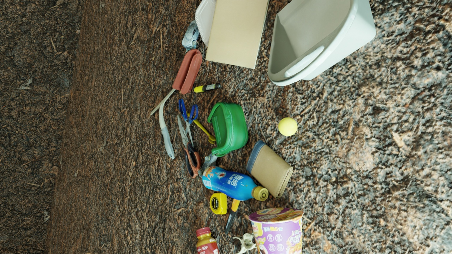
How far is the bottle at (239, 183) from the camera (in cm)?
80.3
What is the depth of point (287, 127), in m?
0.68
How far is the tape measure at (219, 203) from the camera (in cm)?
88.0
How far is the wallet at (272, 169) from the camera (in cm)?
74.1
